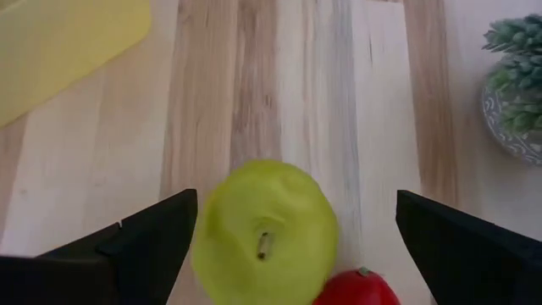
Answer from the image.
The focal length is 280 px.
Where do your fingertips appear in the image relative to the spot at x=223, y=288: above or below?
The fingertips appear above the spot at x=223, y=288 in the image.
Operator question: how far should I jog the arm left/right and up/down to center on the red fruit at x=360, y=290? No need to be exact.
Right 1 inch / down 2 inches.
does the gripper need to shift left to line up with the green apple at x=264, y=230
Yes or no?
Yes.
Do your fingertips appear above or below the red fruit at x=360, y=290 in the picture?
The fingertips appear above the red fruit at x=360, y=290 in the picture.
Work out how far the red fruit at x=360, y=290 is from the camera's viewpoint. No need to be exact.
About 5 inches.
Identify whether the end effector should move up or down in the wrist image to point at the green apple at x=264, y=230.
Down.
